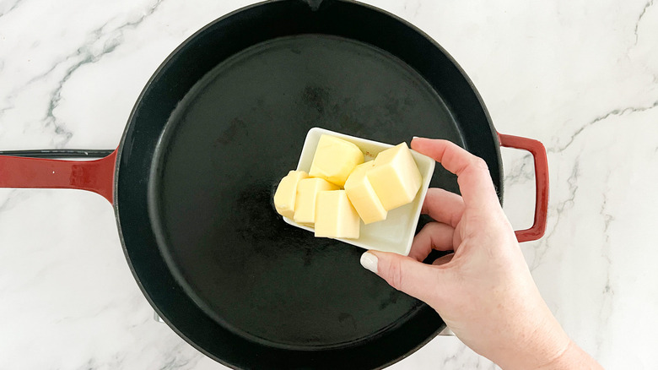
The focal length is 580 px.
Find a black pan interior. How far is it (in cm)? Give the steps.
Position in the image: (248, 169)
Edges: (250, 336), (316, 35)
Size in pixels = √((316 - 250)² + (336 - 35)²) = 308 px
True size ≈ 24.3 cm
Depth = focal length · true size / size in pixels = 580 · 24.3 / 308 = 45.8 cm
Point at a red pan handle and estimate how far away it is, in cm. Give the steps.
Position in the image: (538, 183)
Edges: (526, 138), (541, 236)
Size in pixels = √((541 - 526)² + (236 - 138)²) = 99 px
True size ≈ 7.1 cm
Depth = focal length · true size / size in pixels = 580 · 7.1 / 99 = 41.6 cm
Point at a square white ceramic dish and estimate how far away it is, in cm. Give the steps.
Position in the image: (396, 217)
Edges: (314, 127), (412, 241)
Size in pixels = √((412 - 314)² + (241 - 127)²) = 150 px
True size ≈ 10.6 cm
Depth = focal length · true size / size in pixels = 580 · 10.6 / 150 = 41.0 cm
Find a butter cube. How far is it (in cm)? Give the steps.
Position in the image: (395, 176)
Edges: (393, 208), (396, 145)
Size in pixels = √((396 - 393)² + (208 - 145)²) = 63 px
True size ≈ 4.1 cm
Depth = focal length · true size / size in pixels = 580 · 4.1 / 63 = 37.7 cm
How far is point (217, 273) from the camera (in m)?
0.452
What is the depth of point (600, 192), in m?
0.502
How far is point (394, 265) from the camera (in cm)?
37.7
